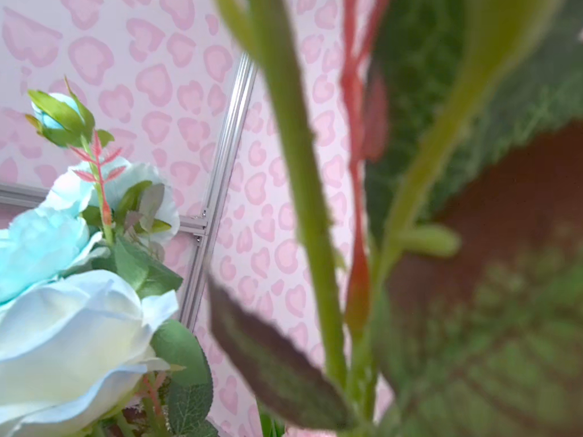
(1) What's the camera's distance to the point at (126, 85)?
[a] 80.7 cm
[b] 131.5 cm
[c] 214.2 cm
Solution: a
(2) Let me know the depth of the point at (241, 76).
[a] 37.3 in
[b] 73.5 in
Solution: a
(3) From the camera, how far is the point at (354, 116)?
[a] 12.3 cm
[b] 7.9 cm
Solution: b
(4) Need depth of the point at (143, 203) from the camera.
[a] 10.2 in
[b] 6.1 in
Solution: a
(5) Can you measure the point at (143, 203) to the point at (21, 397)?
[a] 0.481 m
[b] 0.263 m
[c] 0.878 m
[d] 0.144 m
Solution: d
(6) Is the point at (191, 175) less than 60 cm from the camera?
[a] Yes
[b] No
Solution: b
